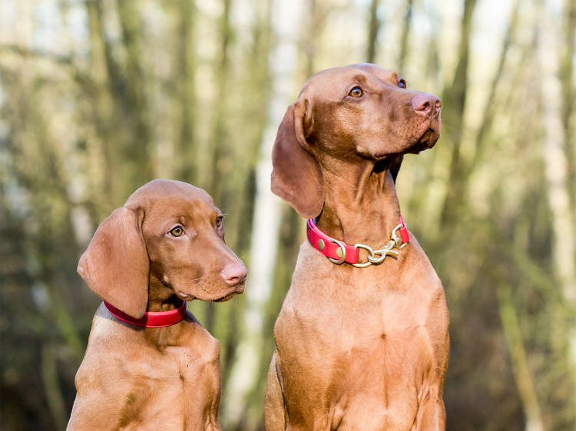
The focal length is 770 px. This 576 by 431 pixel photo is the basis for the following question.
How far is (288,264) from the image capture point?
1458 cm

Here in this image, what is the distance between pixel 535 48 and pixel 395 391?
9741 millimetres

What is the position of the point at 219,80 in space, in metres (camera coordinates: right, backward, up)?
(-1.26, -14.06, 2.48)

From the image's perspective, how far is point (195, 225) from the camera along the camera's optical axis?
14.3 feet

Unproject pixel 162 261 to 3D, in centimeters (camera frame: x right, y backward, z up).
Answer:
(-70, -429, -25)

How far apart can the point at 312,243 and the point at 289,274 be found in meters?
9.80

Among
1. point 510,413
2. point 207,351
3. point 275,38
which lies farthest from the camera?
point 510,413

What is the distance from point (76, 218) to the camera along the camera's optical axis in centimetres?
1509

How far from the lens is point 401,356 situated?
425cm

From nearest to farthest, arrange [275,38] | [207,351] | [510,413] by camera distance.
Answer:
[207,351] < [275,38] < [510,413]

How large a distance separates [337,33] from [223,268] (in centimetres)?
1306

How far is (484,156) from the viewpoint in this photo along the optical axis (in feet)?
42.7

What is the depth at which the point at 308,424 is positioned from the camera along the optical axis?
4.34m

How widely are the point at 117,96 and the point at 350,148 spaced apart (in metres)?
9.53

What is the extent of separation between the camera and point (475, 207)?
1311 centimetres

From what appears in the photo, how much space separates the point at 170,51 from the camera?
46.9 ft

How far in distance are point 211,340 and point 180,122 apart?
10577 mm

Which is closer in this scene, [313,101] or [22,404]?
[313,101]

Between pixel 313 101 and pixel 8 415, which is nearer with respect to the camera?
pixel 313 101

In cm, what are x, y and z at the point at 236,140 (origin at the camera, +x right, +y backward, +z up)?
(-93, -1384, 135)

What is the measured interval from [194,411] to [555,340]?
8.08 meters

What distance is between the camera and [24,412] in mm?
15281

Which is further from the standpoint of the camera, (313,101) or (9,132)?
(9,132)
